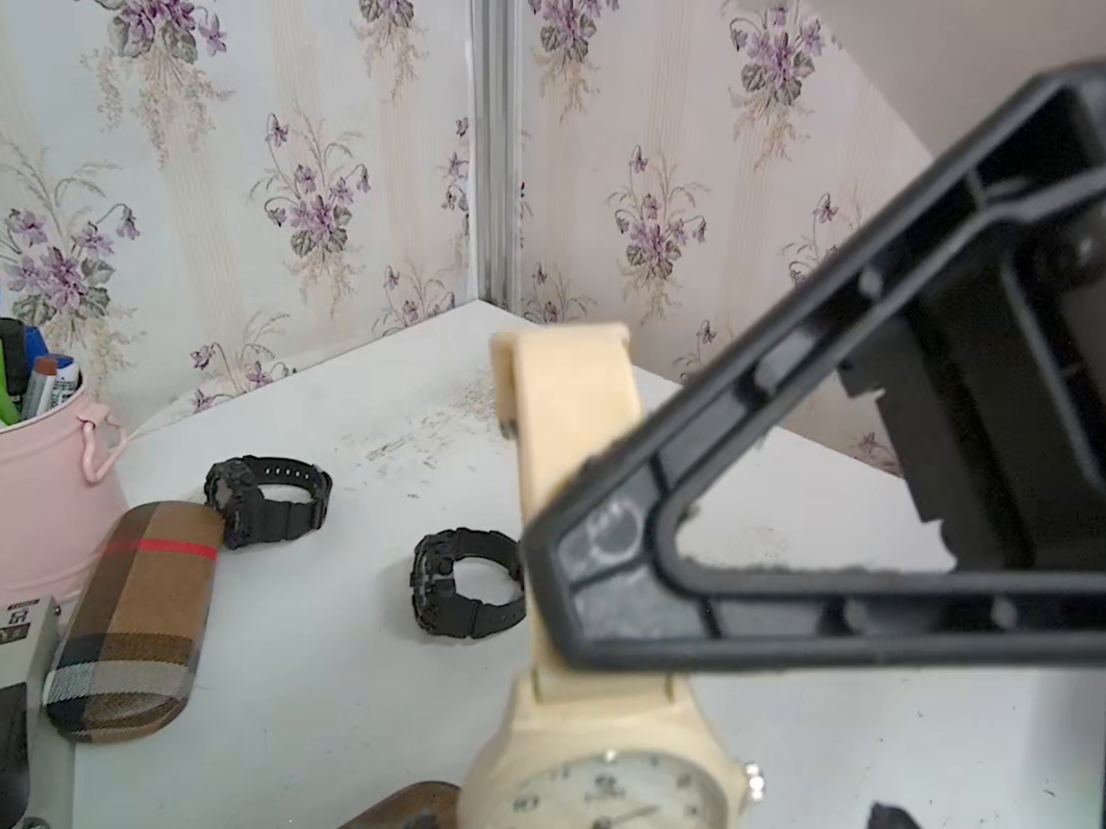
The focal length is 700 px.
If the photo were rotated 90 degrees clockwise, would the plaid cylinder at (119, 684) appear above or below the cream watch at (604, 798)? Format: JSON
Answer: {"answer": "above"}
In a horizontally flipped copy of this photo, which side of the cream watch at (604, 798) would the stapler at (0, 767) be on: right or left? Format: JSON
Answer: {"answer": "right"}
If the gripper always grabs whichever remaining object is closest to the camera, would it grab the stapler at (0, 767) earlier than the cream watch at (604, 798)? Format: JSON
Answer: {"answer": "no"}
In the picture, is moving to the plaid cylinder at (119, 684) from the centre a move away from or towards the right edge? Format: JSON
Answer: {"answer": "away from"}
If the stapler at (0, 767) were dragged vertically to the bottom of the photo, would the bottom-left quarter contain it? Format: JSON
Answer: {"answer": "yes"}
